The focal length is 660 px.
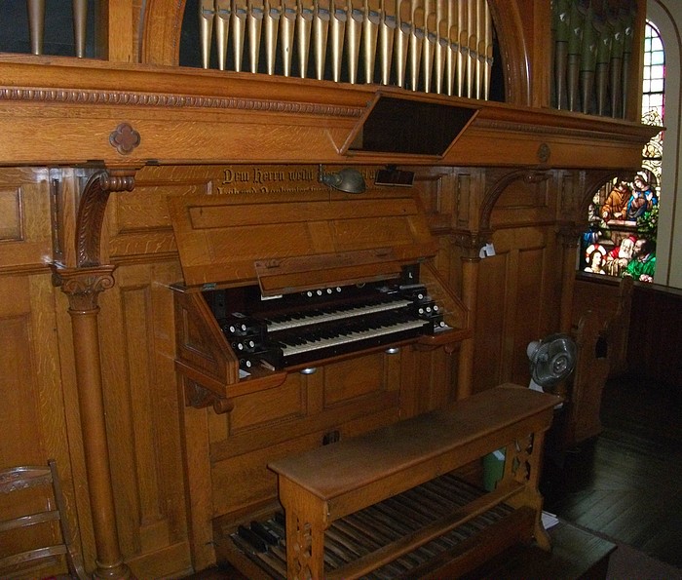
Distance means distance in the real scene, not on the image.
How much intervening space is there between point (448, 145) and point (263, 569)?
240 cm

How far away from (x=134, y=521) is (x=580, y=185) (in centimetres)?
430

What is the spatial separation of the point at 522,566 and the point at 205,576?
69.0 inches

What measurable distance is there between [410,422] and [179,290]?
138cm

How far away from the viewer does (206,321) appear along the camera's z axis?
123 inches

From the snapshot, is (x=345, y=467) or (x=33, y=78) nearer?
(x=33, y=78)

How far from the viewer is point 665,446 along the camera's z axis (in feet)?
18.8

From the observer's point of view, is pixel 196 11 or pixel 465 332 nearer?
pixel 196 11

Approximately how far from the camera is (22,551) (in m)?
3.19

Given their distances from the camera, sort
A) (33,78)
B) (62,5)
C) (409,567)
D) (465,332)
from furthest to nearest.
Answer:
(465,332) > (409,567) > (62,5) > (33,78)

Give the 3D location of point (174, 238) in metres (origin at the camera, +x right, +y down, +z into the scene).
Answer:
(-0.81, -0.25, 3.26)

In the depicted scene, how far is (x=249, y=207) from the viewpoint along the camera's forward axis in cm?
349

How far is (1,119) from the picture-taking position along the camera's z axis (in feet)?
7.10

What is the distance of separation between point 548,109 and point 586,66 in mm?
700

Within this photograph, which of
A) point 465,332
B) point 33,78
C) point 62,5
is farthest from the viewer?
point 465,332

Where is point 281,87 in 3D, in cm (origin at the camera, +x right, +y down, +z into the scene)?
(-25, -84, 274)

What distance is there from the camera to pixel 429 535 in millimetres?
3357

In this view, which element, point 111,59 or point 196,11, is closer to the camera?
point 111,59

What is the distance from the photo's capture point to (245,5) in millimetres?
2727

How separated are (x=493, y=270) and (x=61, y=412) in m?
3.32

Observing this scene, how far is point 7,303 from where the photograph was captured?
297 centimetres

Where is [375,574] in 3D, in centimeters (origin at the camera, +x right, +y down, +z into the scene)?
(17, 143, 333)

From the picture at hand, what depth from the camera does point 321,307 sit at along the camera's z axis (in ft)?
12.1
